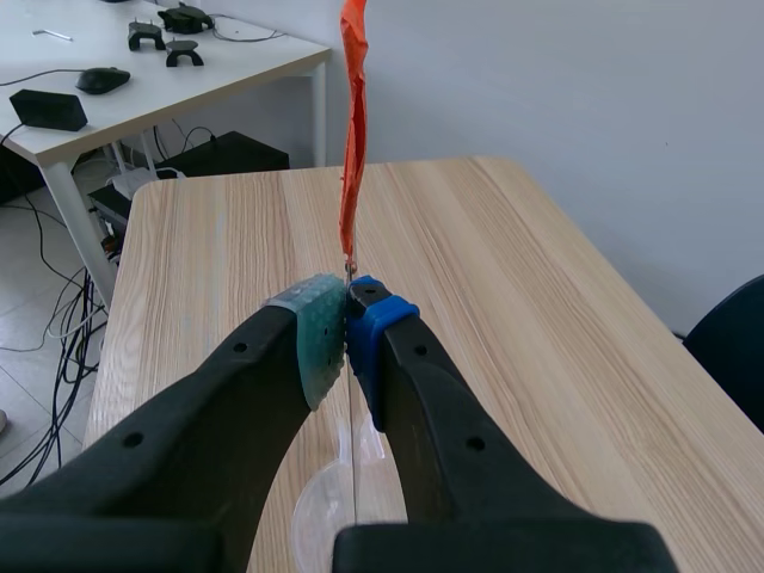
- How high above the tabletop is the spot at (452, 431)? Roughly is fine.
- Measured up from the tabletop, the spot at (452, 431) is at 32cm.
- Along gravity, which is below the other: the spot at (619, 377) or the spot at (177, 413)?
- Of the spot at (619, 377) and the spot at (177, 413), the spot at (619, 377) is lower.
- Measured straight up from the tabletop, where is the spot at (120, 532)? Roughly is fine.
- The spot at (120, 532) is 33cm above the tabletop.
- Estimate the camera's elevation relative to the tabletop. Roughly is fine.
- The lens's height over the tabletop is 38cm.
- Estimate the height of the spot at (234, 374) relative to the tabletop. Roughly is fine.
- The spot at (234, 374) is 31cm above the tabletop.
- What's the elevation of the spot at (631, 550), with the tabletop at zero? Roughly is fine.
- Measured up from the tabletop, the spot at (631, 550) is at 33cm.
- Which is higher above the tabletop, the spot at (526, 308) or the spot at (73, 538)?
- Of the spot at (526, 308) and the spot at (73, 538), the spot at (73, 538) is higher.
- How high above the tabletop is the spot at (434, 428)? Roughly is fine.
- Measured up from the tabletop, the spot at (434, 428) is at 32cm.
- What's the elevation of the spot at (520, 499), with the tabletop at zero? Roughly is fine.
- Relative to the tabletop, the height of the spot at (520, 499) is 33cm.
